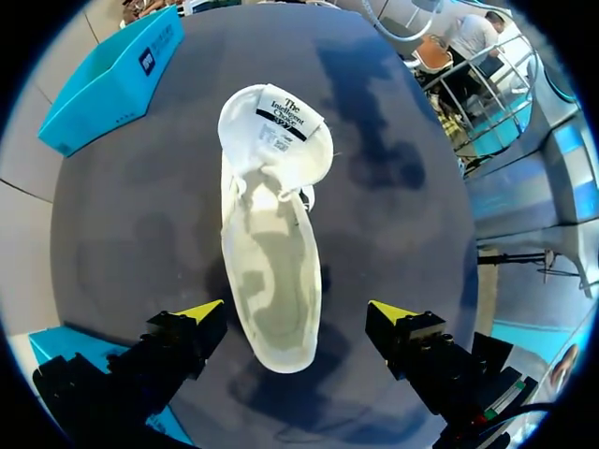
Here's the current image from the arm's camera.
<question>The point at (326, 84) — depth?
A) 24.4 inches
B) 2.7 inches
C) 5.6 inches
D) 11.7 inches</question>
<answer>D)</answer>
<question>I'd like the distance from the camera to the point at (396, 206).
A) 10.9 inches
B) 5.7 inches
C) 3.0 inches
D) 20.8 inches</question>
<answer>A)</answer>
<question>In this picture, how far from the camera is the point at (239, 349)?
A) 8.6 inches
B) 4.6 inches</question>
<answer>A)</answer>
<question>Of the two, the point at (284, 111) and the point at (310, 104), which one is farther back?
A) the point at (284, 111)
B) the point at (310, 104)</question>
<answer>B)</answer>
